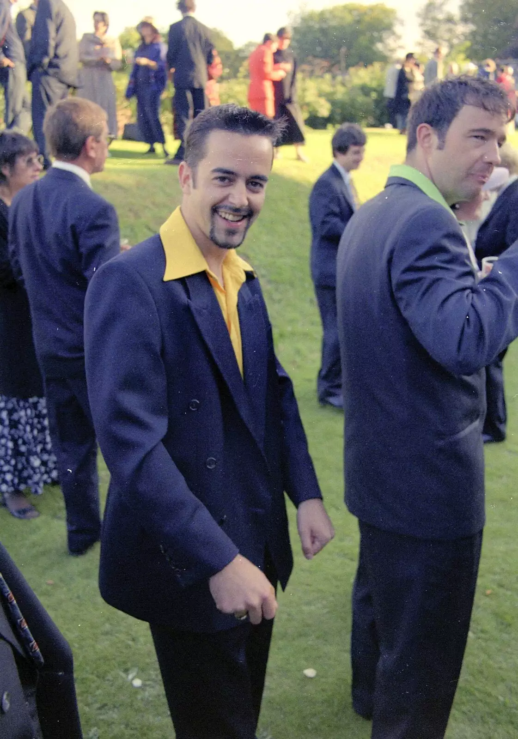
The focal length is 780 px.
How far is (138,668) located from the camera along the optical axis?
3225mm

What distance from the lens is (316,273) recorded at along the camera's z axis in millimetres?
6102

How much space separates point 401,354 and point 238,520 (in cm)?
61

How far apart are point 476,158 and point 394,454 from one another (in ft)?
2.73

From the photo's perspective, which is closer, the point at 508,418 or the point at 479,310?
the point at 479,310

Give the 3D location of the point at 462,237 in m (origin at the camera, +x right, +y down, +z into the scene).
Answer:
(0.52, -0.34, 2.00)

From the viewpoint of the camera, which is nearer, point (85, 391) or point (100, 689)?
point (100, 689)

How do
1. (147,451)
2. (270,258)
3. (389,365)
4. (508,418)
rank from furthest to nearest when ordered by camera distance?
(270,258), (508,418), (389,365), (147,451)

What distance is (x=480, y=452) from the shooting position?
7.19ft

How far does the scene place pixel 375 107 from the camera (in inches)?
833

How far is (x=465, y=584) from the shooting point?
7.34 feet

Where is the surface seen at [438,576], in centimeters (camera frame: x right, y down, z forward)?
(50, 58, 219)

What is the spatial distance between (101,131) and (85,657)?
7.84ft

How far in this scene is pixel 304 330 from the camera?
8242mm

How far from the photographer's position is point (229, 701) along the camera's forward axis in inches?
81.3

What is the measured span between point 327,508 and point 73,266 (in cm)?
208

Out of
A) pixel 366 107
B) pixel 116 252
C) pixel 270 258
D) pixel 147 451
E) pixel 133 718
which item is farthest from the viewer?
pixel 366 107

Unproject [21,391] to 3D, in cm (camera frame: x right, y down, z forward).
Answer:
(-138, 13, 456)

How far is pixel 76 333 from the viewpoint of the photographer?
375cm

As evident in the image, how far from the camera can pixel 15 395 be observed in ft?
15.0

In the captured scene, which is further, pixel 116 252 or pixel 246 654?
pixel 116 252

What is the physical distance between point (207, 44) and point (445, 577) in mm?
9132

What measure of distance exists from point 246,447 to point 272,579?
47 centimetres
